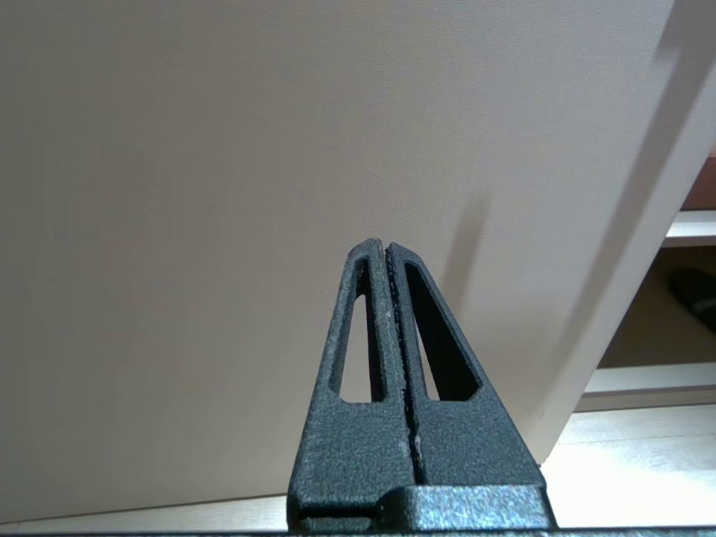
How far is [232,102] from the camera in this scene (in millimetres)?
387

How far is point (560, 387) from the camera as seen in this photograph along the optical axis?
2.298ft

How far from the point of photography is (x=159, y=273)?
484 millimetres

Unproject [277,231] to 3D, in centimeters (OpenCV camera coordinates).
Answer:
(-7.9, -3.6, 47.1)

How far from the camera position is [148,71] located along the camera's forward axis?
36.3cm

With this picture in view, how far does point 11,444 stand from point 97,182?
453 millimetres

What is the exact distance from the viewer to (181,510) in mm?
777

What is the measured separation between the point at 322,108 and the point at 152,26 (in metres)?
0.137

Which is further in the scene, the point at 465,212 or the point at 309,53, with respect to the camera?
the point at 465,212

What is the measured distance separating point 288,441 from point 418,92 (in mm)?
522

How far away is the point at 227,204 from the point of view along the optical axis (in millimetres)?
444

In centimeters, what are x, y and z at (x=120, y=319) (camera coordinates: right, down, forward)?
(-25.8, 5.5, 51.5)

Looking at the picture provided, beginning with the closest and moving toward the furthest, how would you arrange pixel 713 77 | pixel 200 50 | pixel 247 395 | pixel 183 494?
pixel 200 50 < pixel 713 77 < pixel 247 395 < pixel 183 494

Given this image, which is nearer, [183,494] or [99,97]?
[99,97]

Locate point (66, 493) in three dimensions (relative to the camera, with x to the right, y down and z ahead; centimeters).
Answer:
(-45.8, 35.2, 73.3)

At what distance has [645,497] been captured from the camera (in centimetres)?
81.7

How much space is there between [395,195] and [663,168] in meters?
0.262

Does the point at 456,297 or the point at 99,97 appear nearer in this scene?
the point at 99,97

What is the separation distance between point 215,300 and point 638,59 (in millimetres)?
448

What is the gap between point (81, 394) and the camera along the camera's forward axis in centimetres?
58.6

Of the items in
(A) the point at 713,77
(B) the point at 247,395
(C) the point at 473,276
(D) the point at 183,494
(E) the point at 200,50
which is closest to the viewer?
(E) the point at 200,50

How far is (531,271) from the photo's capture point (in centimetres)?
54.7

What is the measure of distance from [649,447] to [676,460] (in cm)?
4.5
